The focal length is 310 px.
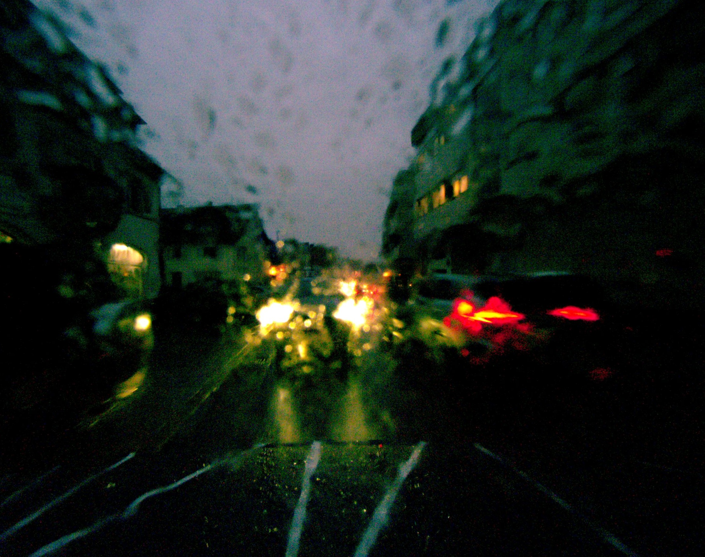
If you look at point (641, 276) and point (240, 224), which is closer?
point (641, 276)

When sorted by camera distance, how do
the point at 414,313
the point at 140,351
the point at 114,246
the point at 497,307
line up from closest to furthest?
the point at 140,351
the point at 497,307
the point at 414,313
the point at 114,246

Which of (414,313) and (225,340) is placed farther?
(225,340)

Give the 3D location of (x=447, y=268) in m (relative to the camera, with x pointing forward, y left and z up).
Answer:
(18.38, -5.25, 0.57)

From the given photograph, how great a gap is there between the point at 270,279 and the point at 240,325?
31.0 m

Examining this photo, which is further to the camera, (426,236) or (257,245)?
(257,245)

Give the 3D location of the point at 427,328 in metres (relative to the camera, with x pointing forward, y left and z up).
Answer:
(5.16, -1.17, -0.80)

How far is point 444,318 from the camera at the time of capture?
190 inches

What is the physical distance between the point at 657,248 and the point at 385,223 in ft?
143

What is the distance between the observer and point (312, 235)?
6.02 meters

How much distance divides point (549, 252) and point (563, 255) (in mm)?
587

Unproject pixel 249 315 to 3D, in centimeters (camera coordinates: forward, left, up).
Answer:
(1063, 368, -131)

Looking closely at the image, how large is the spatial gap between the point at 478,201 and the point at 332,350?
10656 millimetres

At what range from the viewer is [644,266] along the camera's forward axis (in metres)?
7.97

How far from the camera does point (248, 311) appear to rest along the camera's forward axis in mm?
10632

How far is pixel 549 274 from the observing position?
35.5 feet

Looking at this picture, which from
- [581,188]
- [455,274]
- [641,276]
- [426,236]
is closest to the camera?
[641,276]

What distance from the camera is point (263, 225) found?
3618 cm

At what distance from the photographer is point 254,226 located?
1382 inches

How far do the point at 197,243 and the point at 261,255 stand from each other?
857 centimetres

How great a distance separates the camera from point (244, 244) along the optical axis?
32175 mm

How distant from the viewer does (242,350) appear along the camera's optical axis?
7.35 meters

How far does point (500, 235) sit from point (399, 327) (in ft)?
30.0
